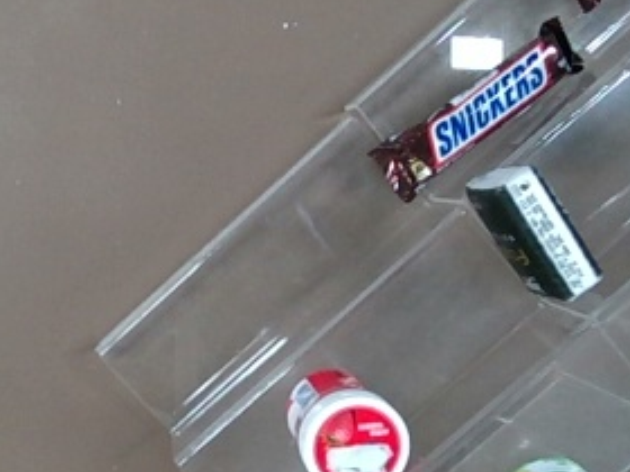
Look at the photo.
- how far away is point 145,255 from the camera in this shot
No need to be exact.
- It's roughly 60 centimeters from the lens.
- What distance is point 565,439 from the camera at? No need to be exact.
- Roughly 52 centimeters.
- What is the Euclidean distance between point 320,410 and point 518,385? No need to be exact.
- ~20 centimeters
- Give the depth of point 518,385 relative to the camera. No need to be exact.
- The camera is 57 centimeters from point 518,385.
